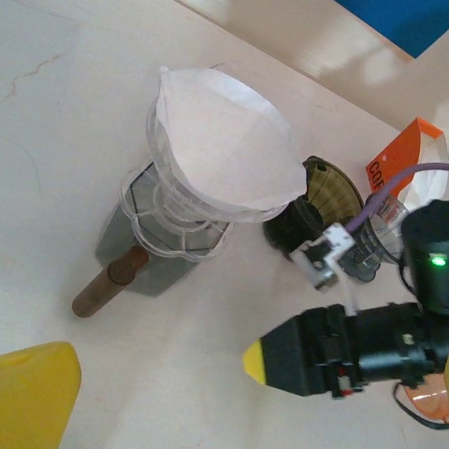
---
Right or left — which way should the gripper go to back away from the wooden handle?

right

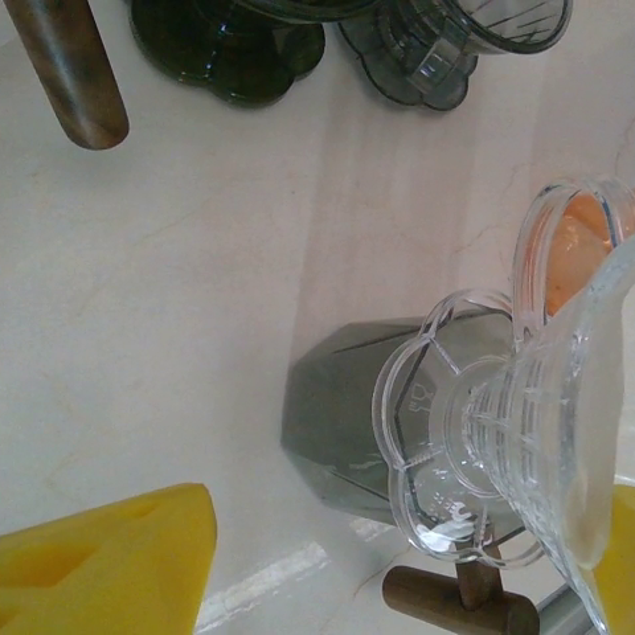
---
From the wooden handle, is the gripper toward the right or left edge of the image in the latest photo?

left

